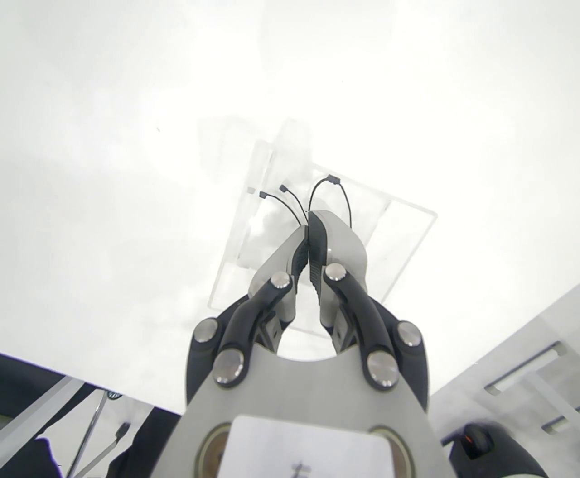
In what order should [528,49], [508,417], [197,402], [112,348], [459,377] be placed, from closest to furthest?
[197,402]
[528,49]
[112,348]
[459,377]
[508,417]

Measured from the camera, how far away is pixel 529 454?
1.209m

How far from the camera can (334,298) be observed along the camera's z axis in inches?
3.21

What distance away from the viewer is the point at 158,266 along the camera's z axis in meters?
0.150

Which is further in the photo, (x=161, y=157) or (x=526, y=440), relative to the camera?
(x=526, y=440)

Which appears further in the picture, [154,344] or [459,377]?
[459,377]

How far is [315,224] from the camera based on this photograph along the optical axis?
11.4cm

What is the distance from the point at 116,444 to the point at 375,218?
2.032 meters

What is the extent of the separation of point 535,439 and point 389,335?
2.640 metres

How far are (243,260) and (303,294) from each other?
5.6 centimetres

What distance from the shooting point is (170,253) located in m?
0.147

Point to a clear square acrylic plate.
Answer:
(403, 236)

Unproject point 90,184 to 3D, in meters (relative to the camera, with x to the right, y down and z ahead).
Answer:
(-0.138, -0.025, 0.128)

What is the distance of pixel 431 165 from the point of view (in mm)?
135

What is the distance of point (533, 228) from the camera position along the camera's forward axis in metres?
0.153

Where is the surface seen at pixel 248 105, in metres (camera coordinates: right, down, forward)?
(-0.035, -0.070, 0.118)

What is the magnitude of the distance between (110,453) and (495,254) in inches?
90.06

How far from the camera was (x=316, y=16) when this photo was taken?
10.6cm
